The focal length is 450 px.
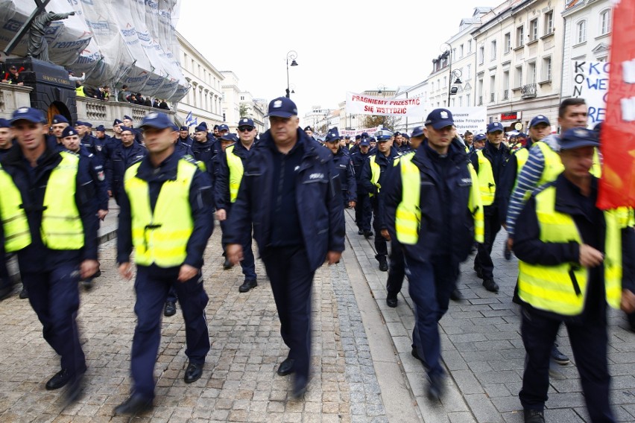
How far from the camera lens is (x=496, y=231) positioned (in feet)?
20.4

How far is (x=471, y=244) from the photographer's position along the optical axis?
3.62 meters

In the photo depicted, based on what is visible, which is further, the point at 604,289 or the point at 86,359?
the point at 86,359

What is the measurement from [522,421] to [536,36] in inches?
1440

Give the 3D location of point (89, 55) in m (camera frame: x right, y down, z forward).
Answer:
(-10.19, -6.99, 20.30)

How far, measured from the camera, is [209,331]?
462 cm

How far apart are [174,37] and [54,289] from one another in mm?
34023

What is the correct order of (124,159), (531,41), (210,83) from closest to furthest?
(124,159), (531,41), (210,83)

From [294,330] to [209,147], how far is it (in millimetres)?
6661

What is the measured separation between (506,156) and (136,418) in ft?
18.0

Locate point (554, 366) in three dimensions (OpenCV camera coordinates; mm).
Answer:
(1975, 1287, 3771)

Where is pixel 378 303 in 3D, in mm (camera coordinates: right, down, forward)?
(747, 1118, 5508)

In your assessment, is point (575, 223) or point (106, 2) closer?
point (575, 223)

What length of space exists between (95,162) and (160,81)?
87.5ft

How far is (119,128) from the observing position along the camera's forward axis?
828 centimetres

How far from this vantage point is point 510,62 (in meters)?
37.2

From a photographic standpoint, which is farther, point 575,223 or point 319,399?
point 319,399

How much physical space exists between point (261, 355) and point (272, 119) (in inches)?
83.3

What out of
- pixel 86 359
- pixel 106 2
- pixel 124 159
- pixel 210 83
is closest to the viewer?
pixel 86 359

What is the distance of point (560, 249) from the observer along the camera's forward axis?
2516 mm

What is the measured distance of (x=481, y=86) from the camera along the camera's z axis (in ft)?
142

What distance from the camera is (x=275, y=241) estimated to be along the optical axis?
3.33 m

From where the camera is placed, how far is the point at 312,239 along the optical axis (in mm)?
3242
